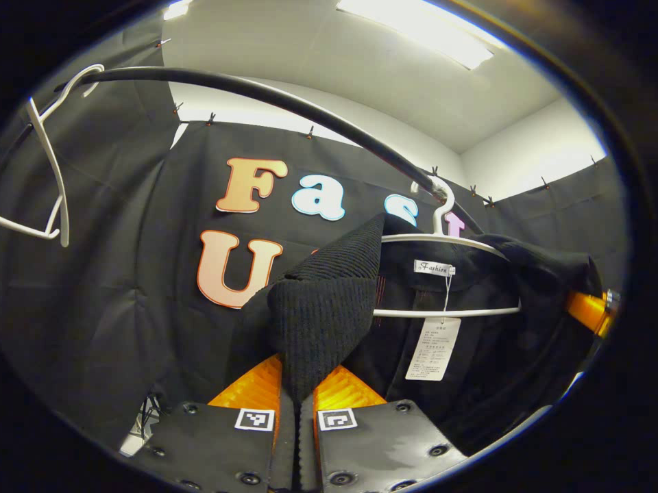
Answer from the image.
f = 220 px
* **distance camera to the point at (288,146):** 996 mm
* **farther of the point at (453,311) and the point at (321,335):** the point at (453,311)
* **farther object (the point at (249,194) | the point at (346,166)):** the point at (346,166)
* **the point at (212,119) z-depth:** 914 mm
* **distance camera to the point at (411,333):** 224 mm
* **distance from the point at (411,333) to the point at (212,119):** 1377 mm
